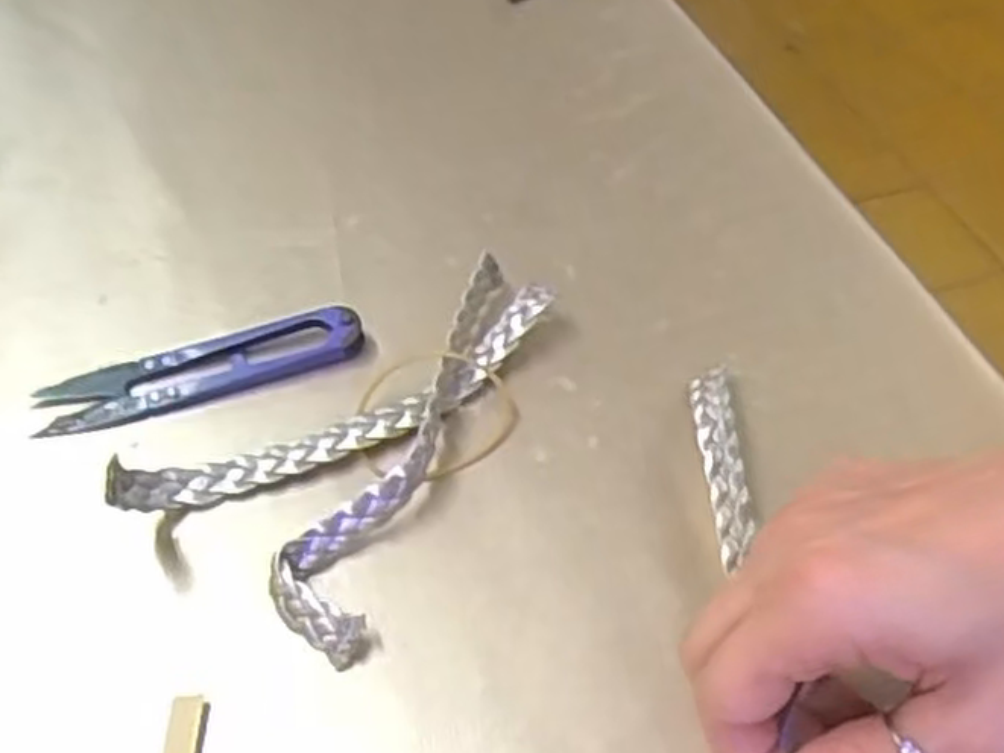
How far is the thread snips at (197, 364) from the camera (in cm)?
34.0
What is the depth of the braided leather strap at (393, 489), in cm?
32.6
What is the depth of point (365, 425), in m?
0.323
